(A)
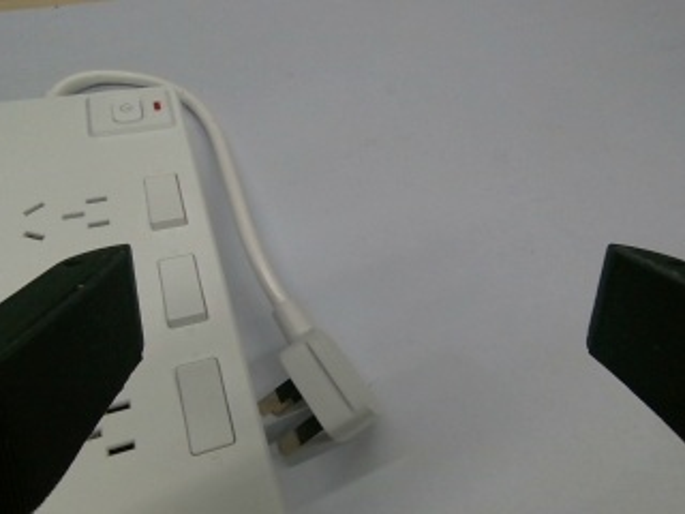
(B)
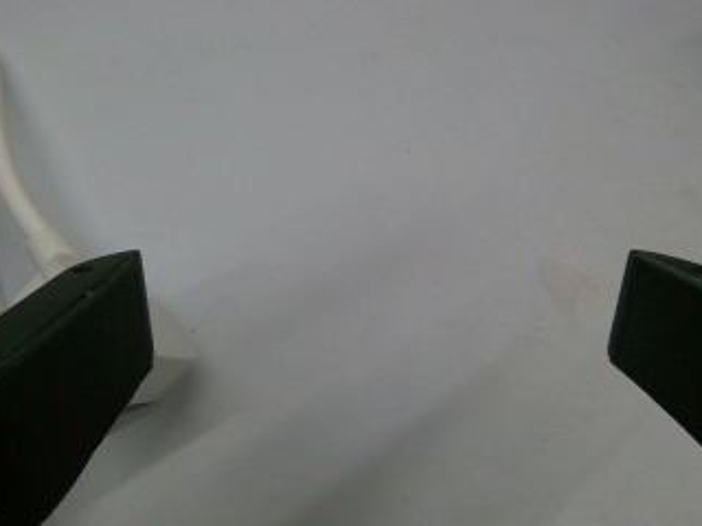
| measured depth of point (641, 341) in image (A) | 8.2 cm |
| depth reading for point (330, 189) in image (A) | 24.1 cm |
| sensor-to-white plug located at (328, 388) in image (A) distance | 14.9 cm |
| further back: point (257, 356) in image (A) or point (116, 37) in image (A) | Point (116, 37) in image (A) |
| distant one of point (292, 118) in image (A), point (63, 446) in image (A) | Point (292, 118) in image (A) |
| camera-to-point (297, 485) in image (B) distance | 12.2 cm |
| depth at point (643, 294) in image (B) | 8.4 cm |
